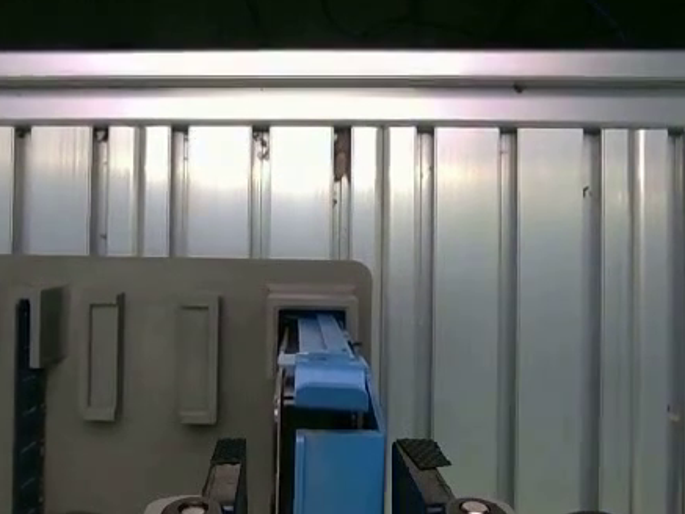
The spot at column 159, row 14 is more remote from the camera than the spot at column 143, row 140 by 81.5 centimetres.
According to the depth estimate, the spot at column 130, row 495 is 29.4 centimetres from the camera.
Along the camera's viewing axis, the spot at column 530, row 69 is 30.5 centimetres out.
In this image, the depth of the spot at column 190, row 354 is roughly 28.6 centimetres.
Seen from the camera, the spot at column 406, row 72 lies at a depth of 30.3 centimetres.
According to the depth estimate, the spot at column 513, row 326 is 31.2 centimetres from the camera.
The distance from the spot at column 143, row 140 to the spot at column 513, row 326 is 20.4 centimetres.
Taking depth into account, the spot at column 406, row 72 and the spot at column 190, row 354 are 17.0 centimetres apart.
